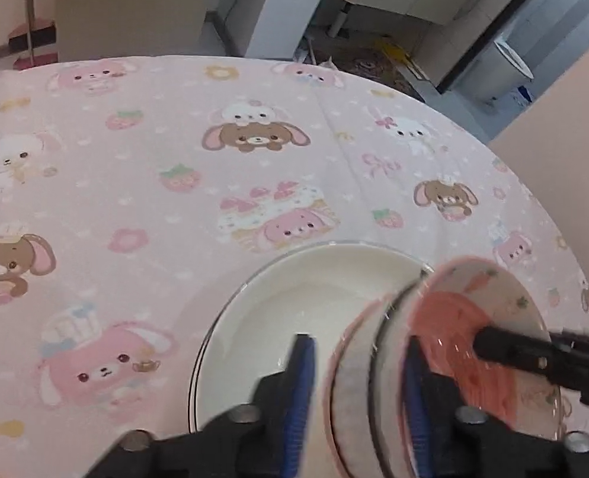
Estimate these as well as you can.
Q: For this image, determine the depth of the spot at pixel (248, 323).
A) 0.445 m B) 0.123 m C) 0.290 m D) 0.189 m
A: D
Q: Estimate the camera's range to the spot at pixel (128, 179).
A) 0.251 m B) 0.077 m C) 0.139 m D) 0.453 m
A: A
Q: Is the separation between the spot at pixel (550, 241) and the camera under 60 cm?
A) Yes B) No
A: A
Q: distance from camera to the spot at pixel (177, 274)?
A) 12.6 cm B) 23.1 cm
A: B
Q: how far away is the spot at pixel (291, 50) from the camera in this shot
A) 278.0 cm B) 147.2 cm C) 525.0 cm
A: B
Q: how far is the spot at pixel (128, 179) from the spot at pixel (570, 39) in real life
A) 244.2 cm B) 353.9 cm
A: B
